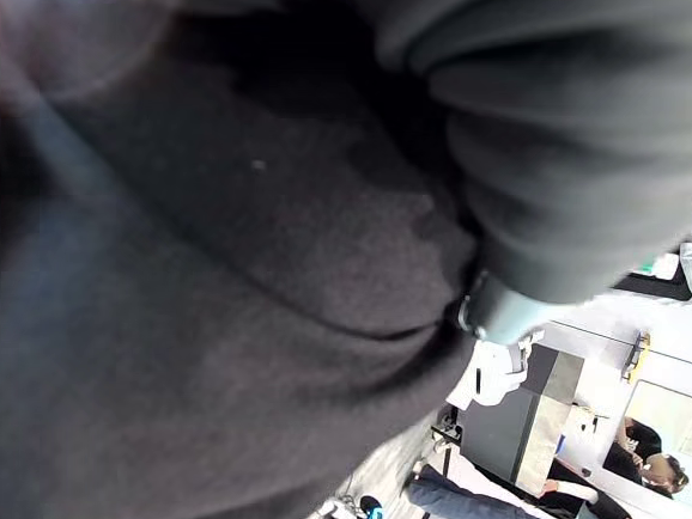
Give me the range from the camera to the surface at [220, 176]. Give it in mm. -> 72 mm.
I want to know how far the surface at [134, 5] is from the camera. Give it in mm. -> 67 mm.
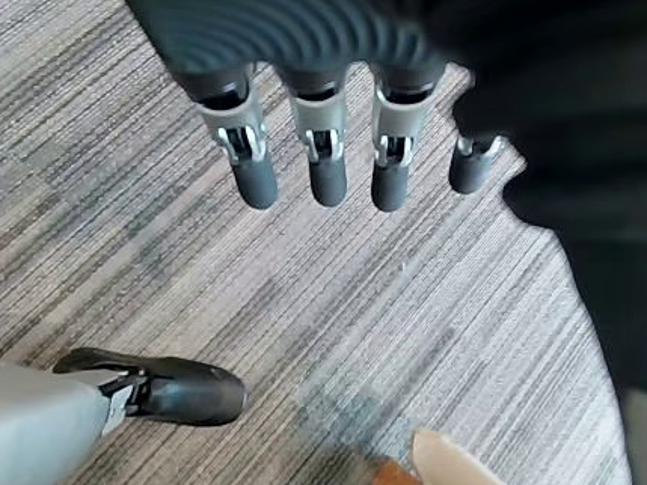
Give me the range from the camera to the surface at [388, 173]. Give it in mm. -> 175 mm.
I want to know how far the surface at [444, 20] is from the camera. Give it in mm. -> 61 mm.
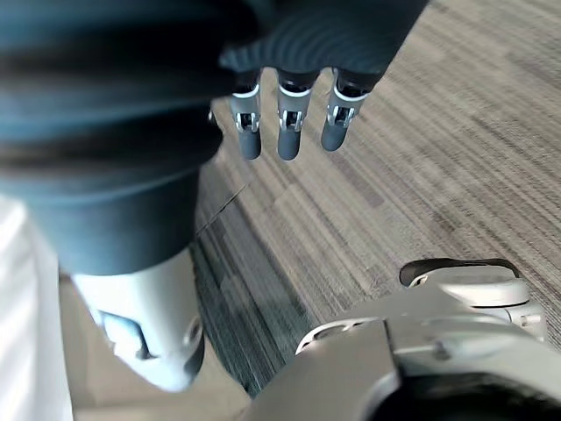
Give me the range from the camera to the surface at [412, 94]. Give it in mm. -> 612 mm.
I want to know how far the surface at [124, 303] is from the camera. Give it in mm. -> 67 mm.
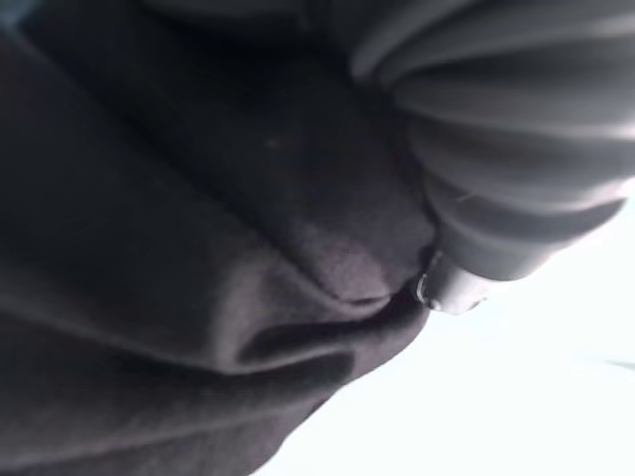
Give me the range from the camera to the surface at [521, 96]. Give it in mm. -> 47 mm.
I want to know how far the surface at [56, 301] is from the camera. Give it in mm. -> 55 mm.
